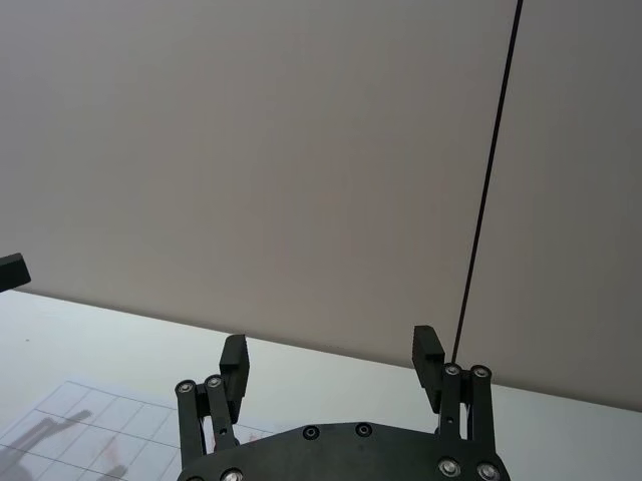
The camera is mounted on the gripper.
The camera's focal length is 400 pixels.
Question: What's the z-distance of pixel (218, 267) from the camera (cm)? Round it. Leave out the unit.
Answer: 48

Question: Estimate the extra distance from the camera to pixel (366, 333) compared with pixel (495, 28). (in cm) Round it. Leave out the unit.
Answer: 14

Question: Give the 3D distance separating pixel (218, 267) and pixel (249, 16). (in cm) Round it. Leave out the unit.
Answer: 28

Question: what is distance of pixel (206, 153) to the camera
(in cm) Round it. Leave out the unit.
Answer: 43

